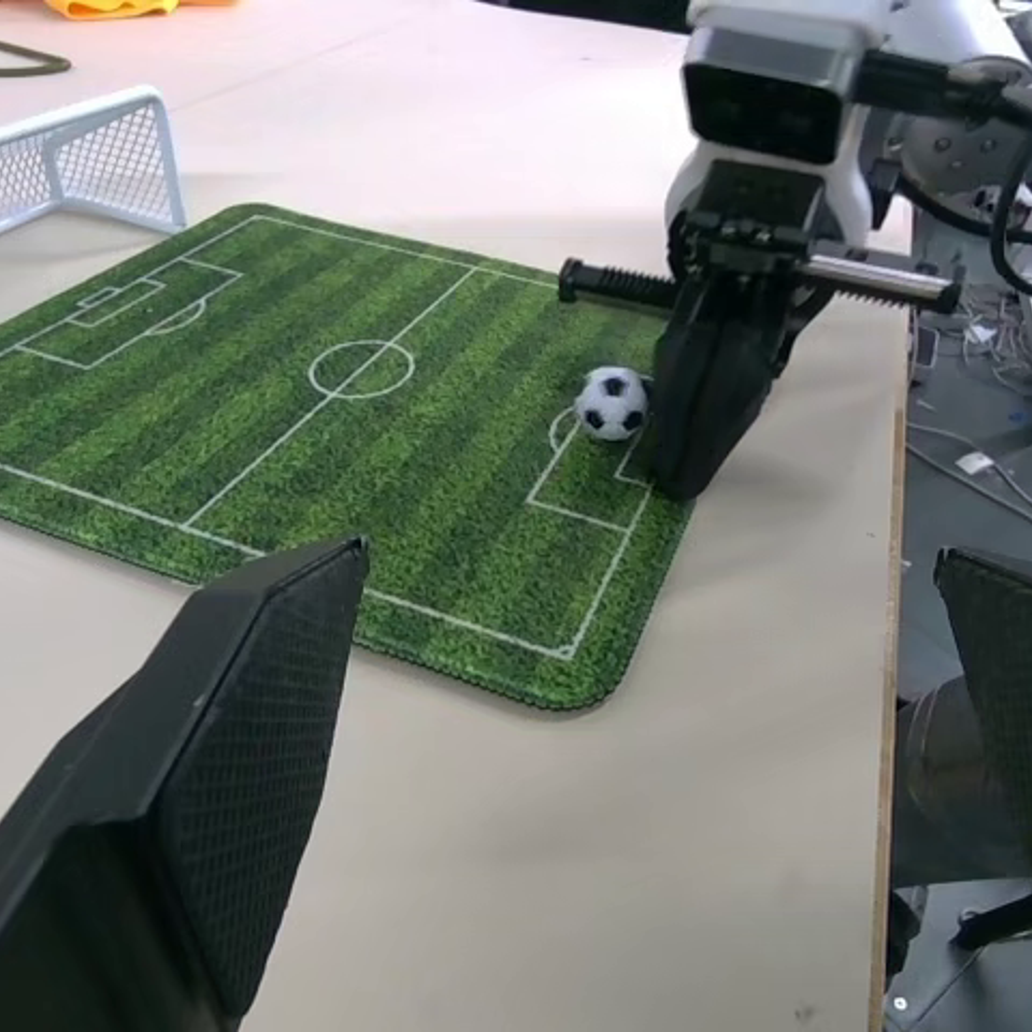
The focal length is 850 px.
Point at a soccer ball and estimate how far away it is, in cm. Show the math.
Position in the image: (615, 403)
Endpoints: (611, 368), (611, 439)
Size in pixels = 439 - 368 = 71 px
Physical size ≈ 2.2 cm
Depth = focal length * physical size / size in pixels = 850 * 2.2 / 71 = 26.3 cm
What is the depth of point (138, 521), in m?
0.209
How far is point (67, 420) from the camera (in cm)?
23.8
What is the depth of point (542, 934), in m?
0.142
